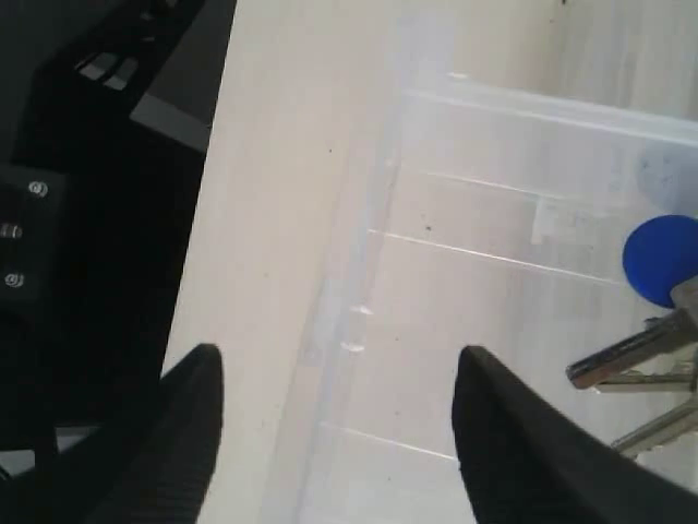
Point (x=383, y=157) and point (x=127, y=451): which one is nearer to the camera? Point (x=127, y=451)
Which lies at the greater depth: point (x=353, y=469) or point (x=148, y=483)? Point (x=353, y=469)
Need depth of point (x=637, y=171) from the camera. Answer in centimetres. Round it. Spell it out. Thirty-four centimetres
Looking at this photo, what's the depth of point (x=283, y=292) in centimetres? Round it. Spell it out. Thirty-two centimetres
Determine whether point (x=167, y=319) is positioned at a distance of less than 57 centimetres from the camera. Yes
